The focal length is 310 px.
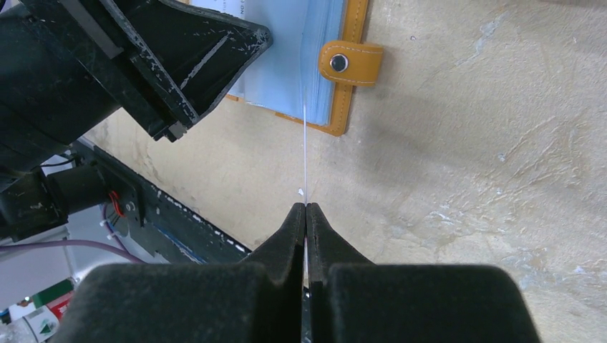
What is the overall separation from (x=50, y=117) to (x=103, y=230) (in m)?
0.505

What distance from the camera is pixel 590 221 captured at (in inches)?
5.90

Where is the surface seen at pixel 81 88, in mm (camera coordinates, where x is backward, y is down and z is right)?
(-141, -41, -105)

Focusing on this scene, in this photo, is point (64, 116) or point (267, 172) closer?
point (64, 116)

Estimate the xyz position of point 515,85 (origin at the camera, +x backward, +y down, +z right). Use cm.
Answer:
(-14.9, -4.4, 10.0)

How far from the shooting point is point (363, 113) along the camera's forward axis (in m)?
0.200

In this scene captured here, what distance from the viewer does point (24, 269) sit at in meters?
0.847

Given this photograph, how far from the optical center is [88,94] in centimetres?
14.4

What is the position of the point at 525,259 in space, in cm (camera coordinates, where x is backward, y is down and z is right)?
(-17.3, 4.7, 12.1)

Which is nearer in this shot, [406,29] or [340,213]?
[406,29]

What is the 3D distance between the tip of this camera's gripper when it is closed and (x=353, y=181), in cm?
8.1

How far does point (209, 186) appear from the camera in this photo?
1.083ft

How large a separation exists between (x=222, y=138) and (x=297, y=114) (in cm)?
10.4

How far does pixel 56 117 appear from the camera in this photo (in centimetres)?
14.1

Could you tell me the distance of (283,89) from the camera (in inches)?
8.55

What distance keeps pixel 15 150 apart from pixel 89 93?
0.040 meters

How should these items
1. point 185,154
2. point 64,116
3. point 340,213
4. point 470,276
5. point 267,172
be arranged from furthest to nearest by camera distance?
point 185,154 → point 267,172 → point 340,213 → point 64,116 → point 470,276

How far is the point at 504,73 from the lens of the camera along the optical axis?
0.150 m

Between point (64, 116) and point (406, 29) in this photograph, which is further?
point (406, 29)

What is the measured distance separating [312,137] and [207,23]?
0.101m

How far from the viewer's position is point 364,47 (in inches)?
6.36

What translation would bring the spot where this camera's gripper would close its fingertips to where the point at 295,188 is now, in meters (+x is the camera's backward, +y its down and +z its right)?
(-0.108, -0.006, -0.010)

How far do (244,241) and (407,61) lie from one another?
237 millimetres

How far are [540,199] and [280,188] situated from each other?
0.596 feet

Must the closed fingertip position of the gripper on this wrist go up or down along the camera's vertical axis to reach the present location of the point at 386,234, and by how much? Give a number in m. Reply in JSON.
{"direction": "down", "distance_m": 0.026}

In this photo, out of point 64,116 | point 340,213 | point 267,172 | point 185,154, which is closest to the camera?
point 64,116

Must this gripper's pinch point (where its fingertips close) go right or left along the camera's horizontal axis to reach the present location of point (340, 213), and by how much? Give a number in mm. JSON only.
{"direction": "right", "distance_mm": 25}
